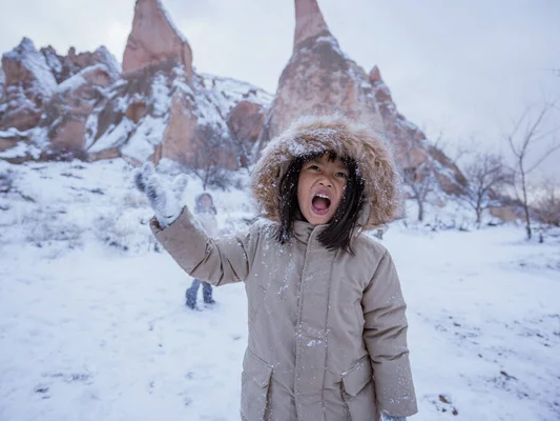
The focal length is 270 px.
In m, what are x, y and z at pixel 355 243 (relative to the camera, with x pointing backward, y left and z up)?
(-1.28, -0.37, -0.16)

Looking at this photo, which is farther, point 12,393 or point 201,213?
point 201,213

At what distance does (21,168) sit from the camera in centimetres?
1501

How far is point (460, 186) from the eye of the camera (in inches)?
1085

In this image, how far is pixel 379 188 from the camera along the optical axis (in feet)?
4.57

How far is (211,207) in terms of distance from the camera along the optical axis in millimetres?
4187

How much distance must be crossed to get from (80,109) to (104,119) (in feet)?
5.97

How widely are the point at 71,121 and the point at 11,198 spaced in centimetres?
1777

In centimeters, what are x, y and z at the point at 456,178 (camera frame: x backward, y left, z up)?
(-2835, -1917, 346)

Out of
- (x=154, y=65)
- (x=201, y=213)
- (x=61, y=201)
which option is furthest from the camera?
(x=154, y=65)

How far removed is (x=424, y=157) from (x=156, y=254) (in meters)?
27.9

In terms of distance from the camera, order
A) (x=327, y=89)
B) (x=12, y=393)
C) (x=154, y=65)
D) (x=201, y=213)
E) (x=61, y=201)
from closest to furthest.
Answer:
(x=12, y=393) < (x=201, y=213) < (x=61, y=201) < (x=327, y=89) < (x=154, y=65)

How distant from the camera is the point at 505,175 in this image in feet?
52.8

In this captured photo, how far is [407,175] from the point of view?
17335 millimetres

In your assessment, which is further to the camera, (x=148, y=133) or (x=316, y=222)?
(x=148, y=133)

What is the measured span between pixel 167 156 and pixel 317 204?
2224 cm

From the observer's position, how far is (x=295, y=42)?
24720mm

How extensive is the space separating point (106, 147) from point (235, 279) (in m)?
25.3

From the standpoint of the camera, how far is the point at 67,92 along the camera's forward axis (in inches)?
1013

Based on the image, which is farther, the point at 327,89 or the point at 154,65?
the point at 154,65

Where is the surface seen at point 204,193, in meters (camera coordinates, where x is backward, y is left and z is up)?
(-4.08, 1.14, 0.26)

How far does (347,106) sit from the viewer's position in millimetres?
20845

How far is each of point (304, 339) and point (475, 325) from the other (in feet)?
11.2
